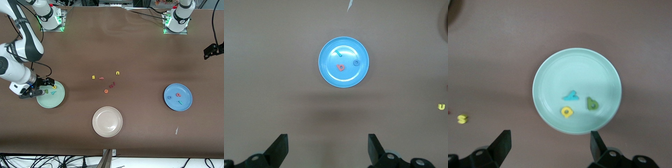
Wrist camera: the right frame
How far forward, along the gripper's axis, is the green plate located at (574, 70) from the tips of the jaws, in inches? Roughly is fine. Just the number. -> 6
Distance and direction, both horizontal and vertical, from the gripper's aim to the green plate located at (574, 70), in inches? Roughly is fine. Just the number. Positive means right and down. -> (+2, -3)
